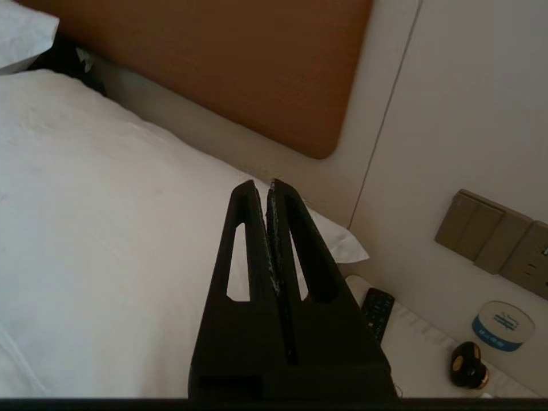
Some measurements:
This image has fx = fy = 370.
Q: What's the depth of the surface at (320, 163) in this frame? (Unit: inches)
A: Maybe 25.2 inches.
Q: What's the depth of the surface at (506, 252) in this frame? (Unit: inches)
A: Maybe 20.2 inches.
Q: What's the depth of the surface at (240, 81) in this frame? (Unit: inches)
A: Maybe 25.1 inches.
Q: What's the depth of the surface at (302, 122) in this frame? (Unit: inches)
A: Maybe 23.5 inches.
